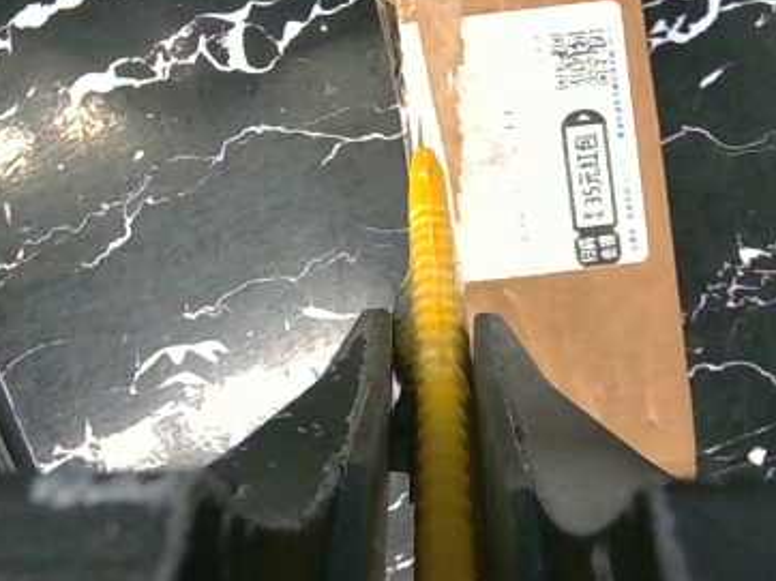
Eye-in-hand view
[request] Is the breadth of the white label near (551, 194) smaller than 10cm? True or false?
[reply] True.
[request] Looking at this photo, what's the depth of the white label near (551, 194)?
[reply] The depth is 24.1cm.
[request] Need the white label near (551, 194)'s length.
[reply] My estimate is 7.5cm.
